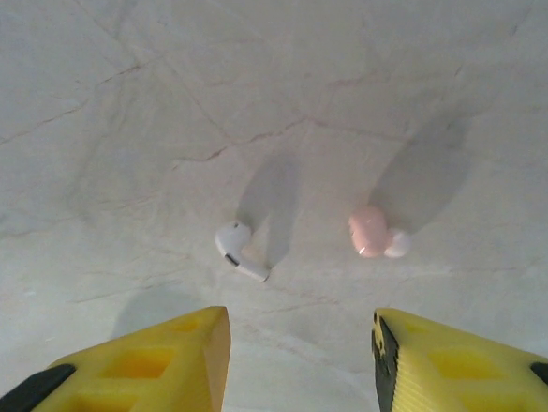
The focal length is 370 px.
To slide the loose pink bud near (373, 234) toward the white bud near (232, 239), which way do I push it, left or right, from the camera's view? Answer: left
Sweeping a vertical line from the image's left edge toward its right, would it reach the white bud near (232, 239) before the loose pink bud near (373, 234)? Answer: yes
